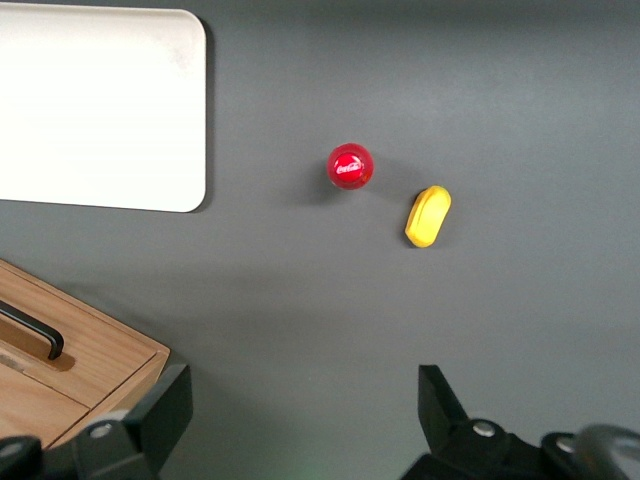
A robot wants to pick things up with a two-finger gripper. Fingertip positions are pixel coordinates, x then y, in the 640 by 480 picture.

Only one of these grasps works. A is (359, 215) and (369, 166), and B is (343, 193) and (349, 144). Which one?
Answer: B

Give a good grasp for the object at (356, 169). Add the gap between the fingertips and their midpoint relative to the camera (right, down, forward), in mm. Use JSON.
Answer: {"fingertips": [[314, 167], [380, 167]], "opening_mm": 66, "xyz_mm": [22, -73, 383]}

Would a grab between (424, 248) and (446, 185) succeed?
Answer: Yes

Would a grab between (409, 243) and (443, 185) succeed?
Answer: Yes

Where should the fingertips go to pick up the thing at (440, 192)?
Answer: [[405, 206], [444, 222]]

